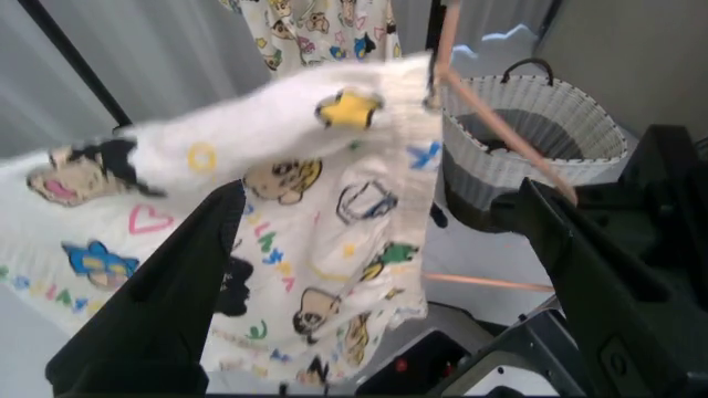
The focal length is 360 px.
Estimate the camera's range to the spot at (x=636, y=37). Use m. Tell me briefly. Roughly 1.34 m.
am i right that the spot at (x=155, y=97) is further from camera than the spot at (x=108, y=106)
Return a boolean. True
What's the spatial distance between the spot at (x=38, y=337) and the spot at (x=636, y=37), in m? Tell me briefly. roughly 2.39 m
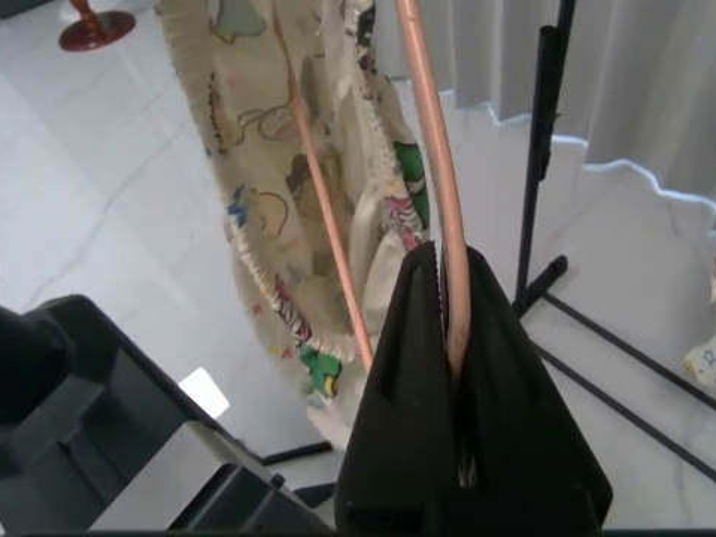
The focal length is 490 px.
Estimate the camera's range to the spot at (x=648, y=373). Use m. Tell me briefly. Roughly 1.05 m.
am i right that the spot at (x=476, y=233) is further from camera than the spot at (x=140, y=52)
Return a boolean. False
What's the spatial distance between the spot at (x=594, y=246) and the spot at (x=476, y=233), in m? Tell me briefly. roughly 0.33 m
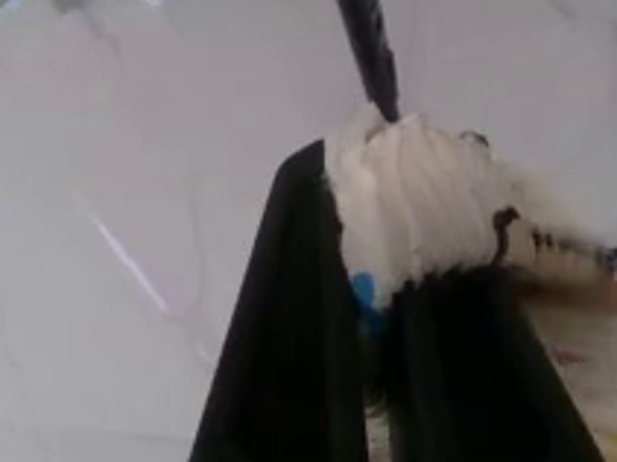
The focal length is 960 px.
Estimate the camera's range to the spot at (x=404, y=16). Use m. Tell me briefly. Roughly 1.47 m.
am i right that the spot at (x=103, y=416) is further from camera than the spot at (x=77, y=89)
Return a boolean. False
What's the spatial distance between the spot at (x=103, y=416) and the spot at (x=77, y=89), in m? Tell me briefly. roughly 0.55 m
